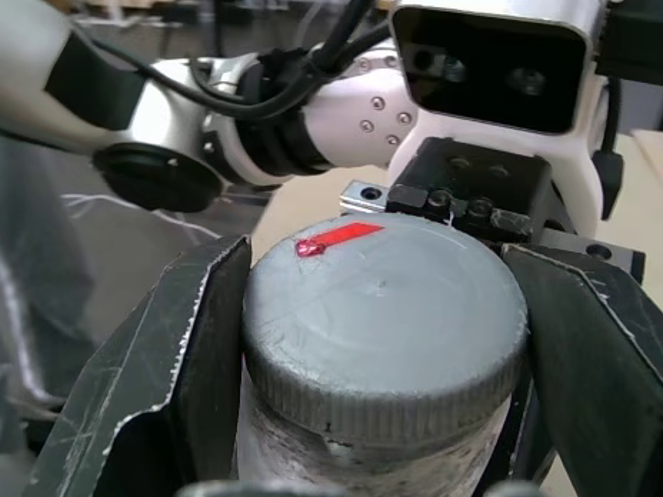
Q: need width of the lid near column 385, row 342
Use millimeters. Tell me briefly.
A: The width of the lid near column 385, row 342 is 41 mm.
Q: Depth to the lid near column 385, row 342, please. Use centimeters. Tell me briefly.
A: In camera coordinates, the lid near column 385, row 342 has a depth of 8 cm.
